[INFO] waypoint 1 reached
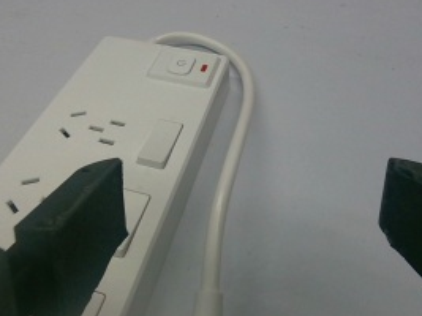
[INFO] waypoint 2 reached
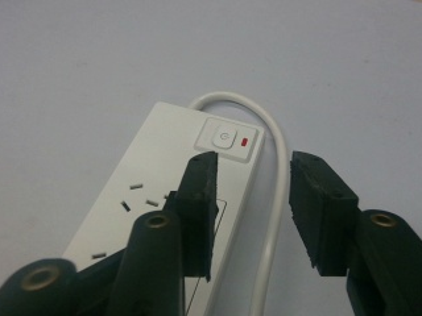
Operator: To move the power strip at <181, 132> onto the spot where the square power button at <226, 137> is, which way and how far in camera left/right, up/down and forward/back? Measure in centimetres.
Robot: 3.1 to the right, then 0.4 down, then 0.6 back
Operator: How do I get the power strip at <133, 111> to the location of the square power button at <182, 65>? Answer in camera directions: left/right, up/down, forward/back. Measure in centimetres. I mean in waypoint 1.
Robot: 2.4 to the right, then 3.0 up, then 2.0 forward
